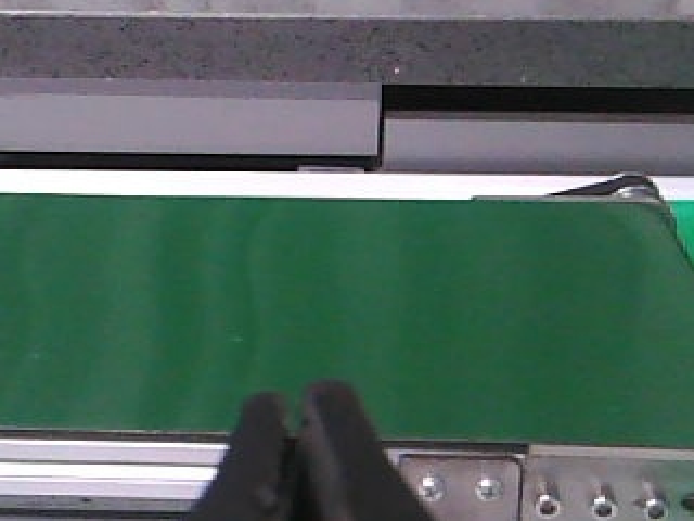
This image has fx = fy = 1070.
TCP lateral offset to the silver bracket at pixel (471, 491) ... Right by 47 millimeters
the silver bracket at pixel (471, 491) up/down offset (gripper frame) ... Down by 115 millimeters
